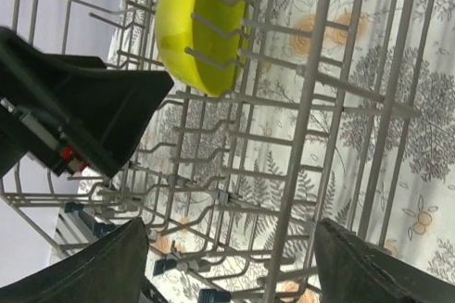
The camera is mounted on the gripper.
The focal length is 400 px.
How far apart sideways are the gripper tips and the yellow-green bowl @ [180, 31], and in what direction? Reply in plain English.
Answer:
The off-center distance of the yellow-green bowl @ [180, 31] from the gripper centerline is 3.9 cm left.
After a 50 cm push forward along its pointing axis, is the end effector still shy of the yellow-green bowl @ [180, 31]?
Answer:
No
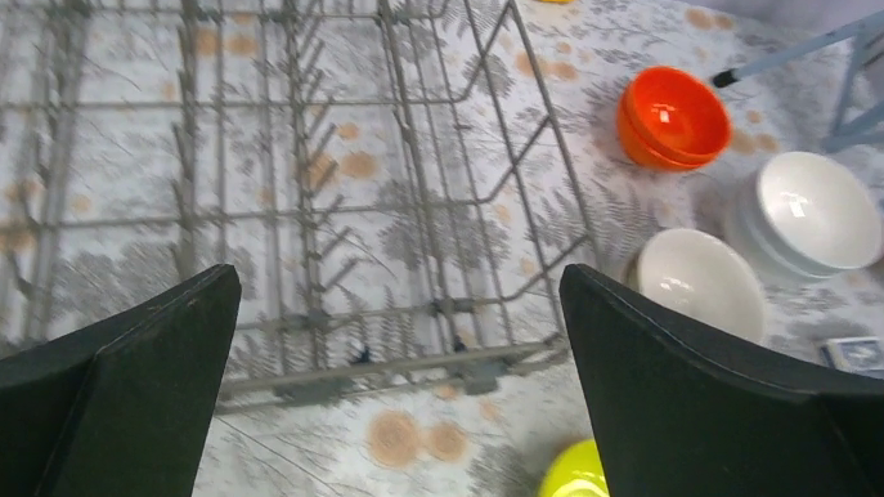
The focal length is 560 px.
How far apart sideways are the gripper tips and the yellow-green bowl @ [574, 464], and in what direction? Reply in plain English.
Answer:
The off-center distance of the yellow-green bowl @ [574, 464] from the gripper centerline is 11.8 cm right.
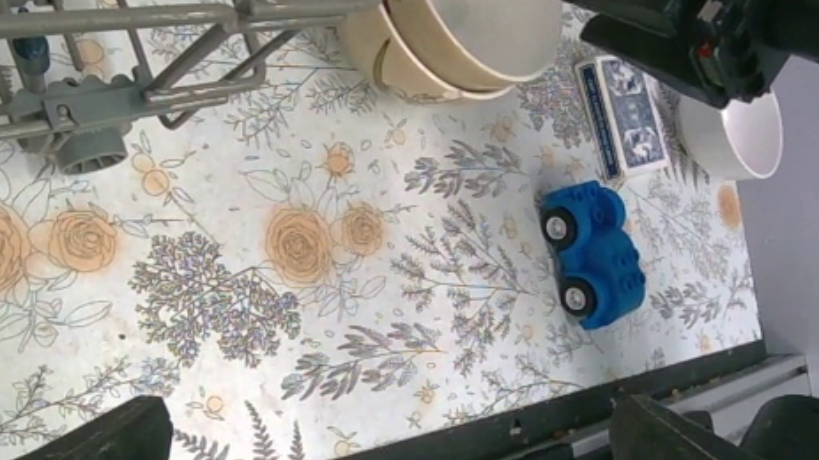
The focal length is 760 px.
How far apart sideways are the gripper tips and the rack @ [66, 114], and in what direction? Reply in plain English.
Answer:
The off-center distance of the rack @ [66, 114] from the gripper centerline is 10.1 cm left.
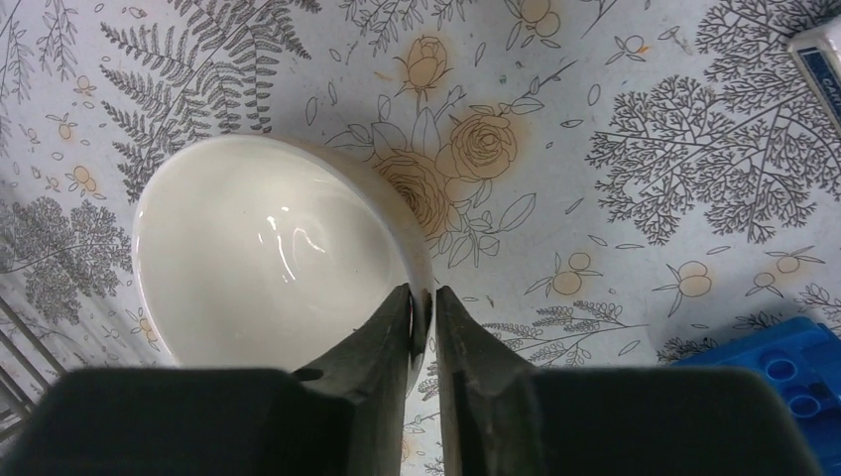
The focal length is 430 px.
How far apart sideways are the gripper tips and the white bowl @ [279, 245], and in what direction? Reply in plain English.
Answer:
The off-center distance of the white bowl @ [279, 245] from the gripper centerline is 6.6 cm left.
